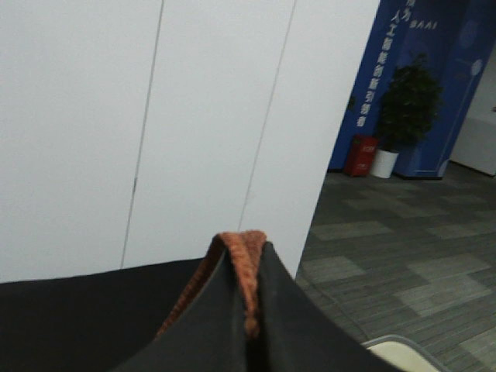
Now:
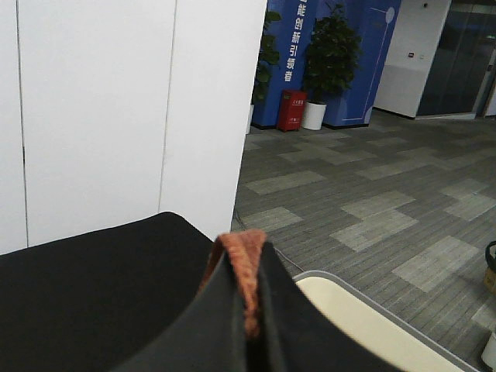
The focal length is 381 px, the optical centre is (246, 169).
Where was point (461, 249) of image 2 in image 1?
out of view
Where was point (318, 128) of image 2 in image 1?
[388, 176]
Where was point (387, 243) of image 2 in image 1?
[457, 312]
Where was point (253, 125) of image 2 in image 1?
hidden
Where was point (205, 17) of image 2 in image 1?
[303, 74]
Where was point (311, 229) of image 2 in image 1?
[374, 283]
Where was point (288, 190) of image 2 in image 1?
[352, 238]
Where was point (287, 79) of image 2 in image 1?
[359, 124]
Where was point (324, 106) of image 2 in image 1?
[396, 155]
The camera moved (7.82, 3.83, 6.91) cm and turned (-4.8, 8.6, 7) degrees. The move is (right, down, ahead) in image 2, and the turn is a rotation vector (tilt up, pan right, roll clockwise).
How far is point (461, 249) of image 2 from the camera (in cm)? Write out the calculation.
In image 1: out of view, so can't triangulate
Estimated depth: about 275.9 cm
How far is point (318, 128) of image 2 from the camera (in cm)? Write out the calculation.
In image 1: (388, 176)
Lens distortion: small
With the camera's turn undone = (388, 176) rotated by (4.8, -8.6, -7) degrees = (324, 131)
Parallax in x = 324 - 318 = 6 px, too small to triangulate
Estimated depth: about 548.8 cm
